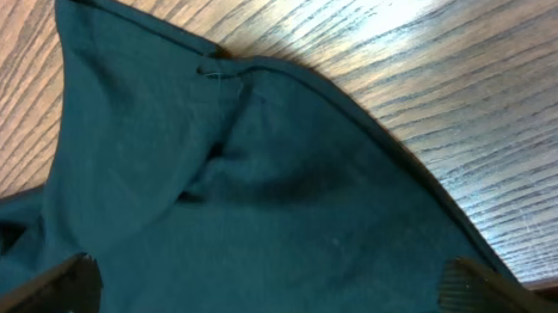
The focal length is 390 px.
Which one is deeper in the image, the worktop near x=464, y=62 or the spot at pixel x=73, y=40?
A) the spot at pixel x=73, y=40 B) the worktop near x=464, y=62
A
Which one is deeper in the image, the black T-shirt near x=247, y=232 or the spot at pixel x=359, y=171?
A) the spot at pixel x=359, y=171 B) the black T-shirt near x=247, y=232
B
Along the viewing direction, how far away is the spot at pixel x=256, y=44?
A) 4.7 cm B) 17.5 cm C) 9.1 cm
B
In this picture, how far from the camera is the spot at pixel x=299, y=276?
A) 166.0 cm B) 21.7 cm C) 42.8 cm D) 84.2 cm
B
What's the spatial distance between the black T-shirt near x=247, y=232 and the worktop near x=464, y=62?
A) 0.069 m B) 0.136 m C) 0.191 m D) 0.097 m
B
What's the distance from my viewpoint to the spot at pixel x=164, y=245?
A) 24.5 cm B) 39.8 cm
A
